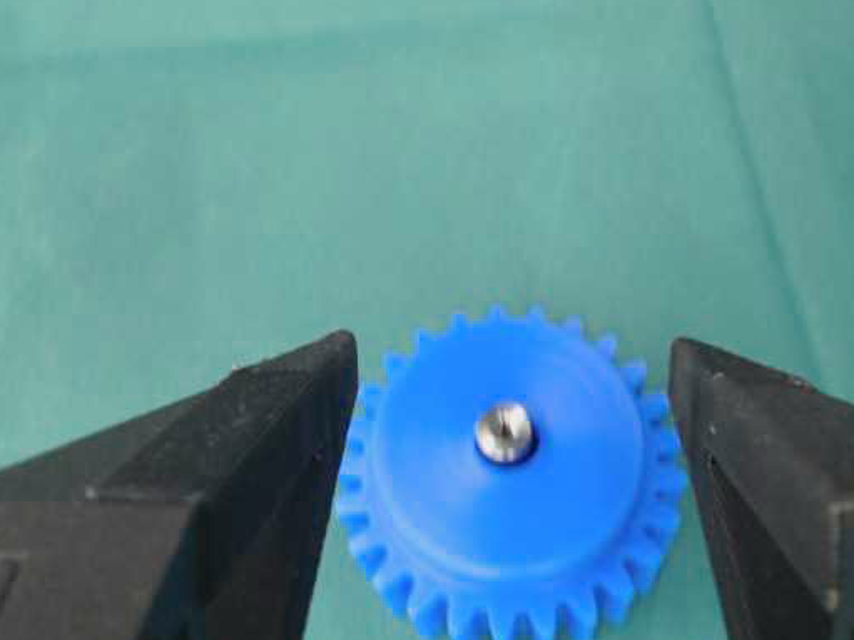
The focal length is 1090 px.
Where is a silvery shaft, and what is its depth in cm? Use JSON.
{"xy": [505, 433], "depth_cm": 22.8}
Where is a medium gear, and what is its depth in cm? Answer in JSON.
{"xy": [512, 483], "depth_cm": 22.6}
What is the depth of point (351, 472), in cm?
24.1
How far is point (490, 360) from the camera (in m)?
0.238
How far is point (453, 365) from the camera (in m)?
0.238
